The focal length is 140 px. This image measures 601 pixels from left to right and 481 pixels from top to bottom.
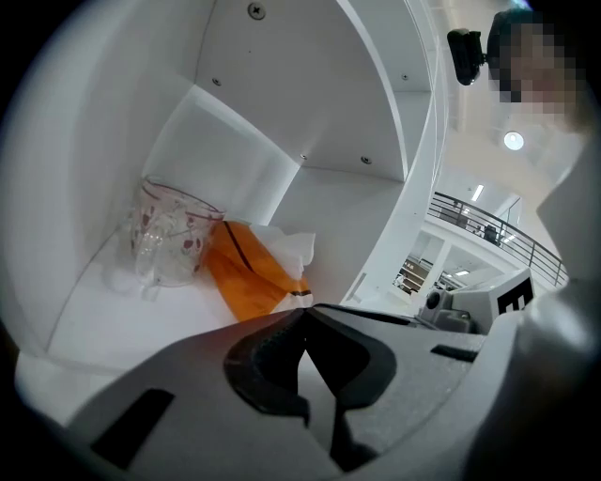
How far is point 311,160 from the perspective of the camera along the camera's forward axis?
9.57 inches

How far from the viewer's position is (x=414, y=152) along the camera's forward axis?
0.150 m

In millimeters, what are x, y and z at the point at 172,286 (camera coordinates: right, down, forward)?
(-128, 46, 108)

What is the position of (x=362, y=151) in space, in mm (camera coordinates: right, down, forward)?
(74, -107, 148)

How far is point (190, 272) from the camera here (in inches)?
4.66

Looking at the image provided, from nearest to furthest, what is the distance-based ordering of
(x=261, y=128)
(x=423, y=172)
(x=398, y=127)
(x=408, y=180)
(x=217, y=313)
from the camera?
(x=398, y=127) < (x=217, y=313) < (x=408, y=180) < (x=261, y=128) < (x=423, y=172)

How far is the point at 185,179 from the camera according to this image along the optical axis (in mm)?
192

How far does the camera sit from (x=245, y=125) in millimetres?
213

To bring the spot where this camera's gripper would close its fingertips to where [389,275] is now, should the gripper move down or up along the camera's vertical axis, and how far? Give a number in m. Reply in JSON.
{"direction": "down", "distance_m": 0.150}

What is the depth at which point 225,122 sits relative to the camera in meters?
0.190

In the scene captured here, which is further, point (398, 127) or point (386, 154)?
point (386, 154)

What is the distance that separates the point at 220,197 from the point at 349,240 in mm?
244

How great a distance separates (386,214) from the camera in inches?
6.38

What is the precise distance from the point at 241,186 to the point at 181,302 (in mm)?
230

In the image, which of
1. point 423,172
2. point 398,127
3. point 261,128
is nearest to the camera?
point 398,127

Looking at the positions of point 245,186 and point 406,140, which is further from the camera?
point 245,186

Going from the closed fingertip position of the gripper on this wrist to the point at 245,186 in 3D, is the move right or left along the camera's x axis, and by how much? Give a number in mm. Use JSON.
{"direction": "left", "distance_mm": 122}

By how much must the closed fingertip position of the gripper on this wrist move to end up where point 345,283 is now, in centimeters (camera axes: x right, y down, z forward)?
(4.8, 0.3, 6.5)

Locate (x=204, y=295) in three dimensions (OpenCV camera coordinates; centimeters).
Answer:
(-10.5, 6.0, 13.0)

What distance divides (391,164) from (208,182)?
0.939ft

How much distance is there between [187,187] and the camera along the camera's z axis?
0.199 meters

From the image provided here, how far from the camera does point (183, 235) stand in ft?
0.321

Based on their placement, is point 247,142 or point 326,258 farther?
point 247,142

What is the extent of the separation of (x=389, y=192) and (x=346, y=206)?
0.062 m

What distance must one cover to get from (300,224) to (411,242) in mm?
751

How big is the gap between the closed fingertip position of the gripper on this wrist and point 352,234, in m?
0.115

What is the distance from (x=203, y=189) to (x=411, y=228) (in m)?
0.932
